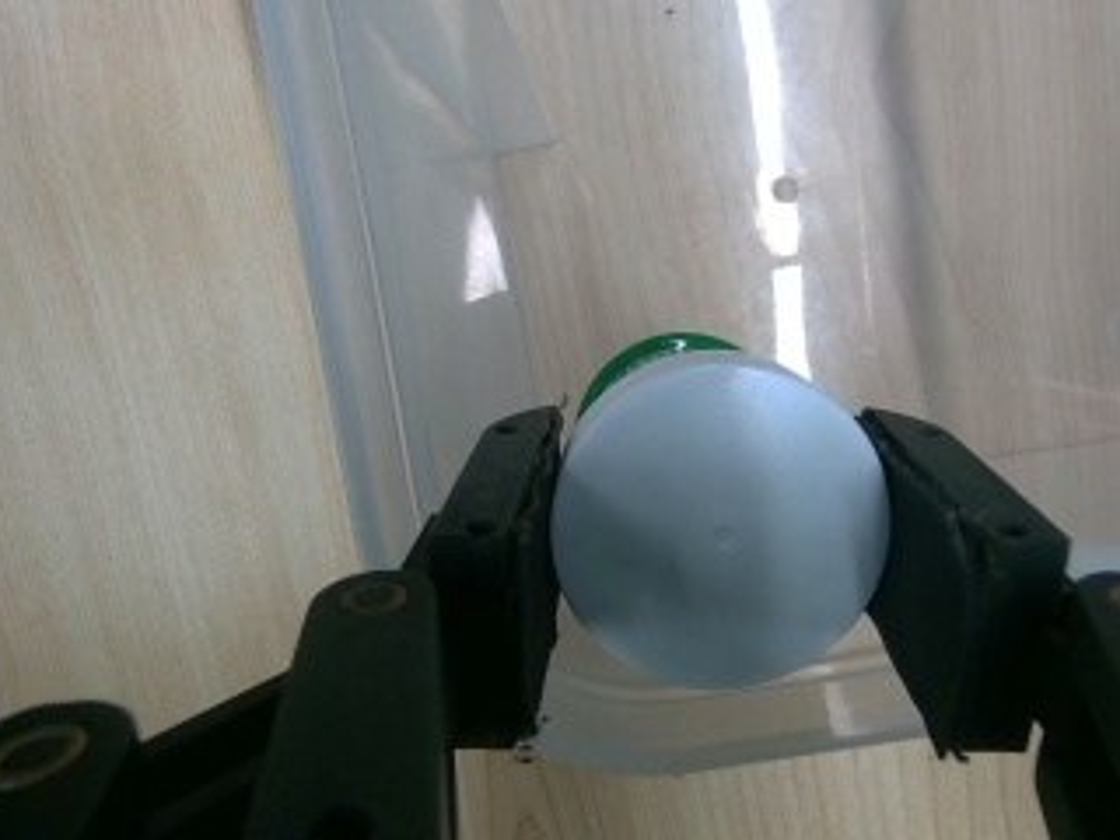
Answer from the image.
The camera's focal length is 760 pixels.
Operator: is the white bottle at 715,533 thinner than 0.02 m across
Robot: no
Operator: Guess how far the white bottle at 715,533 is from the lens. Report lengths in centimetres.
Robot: roughly 8.4 cm
